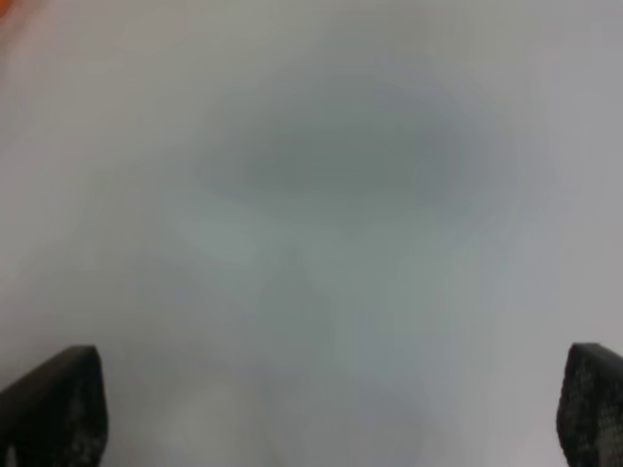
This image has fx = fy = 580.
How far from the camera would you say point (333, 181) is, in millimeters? 374 millimeters.
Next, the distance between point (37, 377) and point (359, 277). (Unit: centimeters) My estimate is 25.8 centimeters.
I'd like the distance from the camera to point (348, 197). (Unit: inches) Approximately 14.5 inches.
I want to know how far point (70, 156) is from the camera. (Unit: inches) 15.5 inches from the camera.
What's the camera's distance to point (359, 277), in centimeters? The camera is 34.8 centimeters from point (359, 277).
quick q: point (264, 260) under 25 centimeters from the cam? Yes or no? no
